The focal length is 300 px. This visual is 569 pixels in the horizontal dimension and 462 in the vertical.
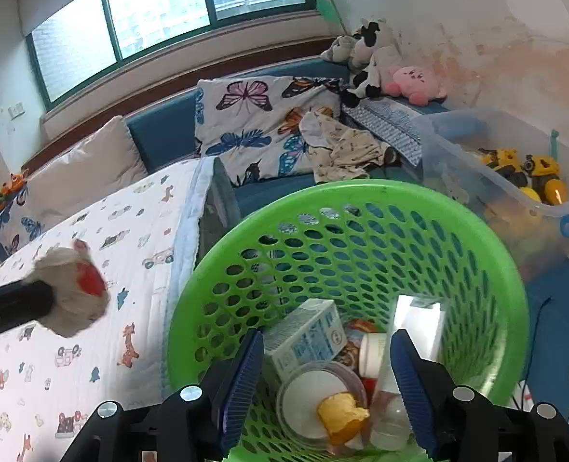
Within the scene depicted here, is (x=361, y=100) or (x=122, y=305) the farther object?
(x=361, y=100)

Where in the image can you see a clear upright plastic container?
(413, 329)

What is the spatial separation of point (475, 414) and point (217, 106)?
1.19m

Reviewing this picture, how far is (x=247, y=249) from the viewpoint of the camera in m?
0.29

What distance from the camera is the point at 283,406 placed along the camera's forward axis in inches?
10.17

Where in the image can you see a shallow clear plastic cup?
(309, 400)

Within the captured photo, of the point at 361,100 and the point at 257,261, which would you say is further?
the point at 361,100

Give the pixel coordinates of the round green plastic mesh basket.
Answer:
[348,219]

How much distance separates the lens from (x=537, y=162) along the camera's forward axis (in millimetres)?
458

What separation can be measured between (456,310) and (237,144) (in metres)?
1.00

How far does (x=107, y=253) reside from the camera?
38.6 cm

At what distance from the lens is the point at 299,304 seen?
351mm

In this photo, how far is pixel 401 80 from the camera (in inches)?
34.95

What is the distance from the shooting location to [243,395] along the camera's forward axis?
0.277 ft

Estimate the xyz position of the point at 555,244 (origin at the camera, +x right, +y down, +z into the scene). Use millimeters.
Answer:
(514, 10, 394)

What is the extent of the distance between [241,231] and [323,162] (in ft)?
2.42

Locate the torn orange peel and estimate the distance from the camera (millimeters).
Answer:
(342, 416), 234 millimeters

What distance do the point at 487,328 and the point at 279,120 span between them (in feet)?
3.42

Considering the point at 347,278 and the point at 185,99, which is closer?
the point at 347,278

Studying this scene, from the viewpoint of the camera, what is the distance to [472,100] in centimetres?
73.3

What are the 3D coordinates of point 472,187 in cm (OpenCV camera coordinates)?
(37.2, -9.7, 50.9)
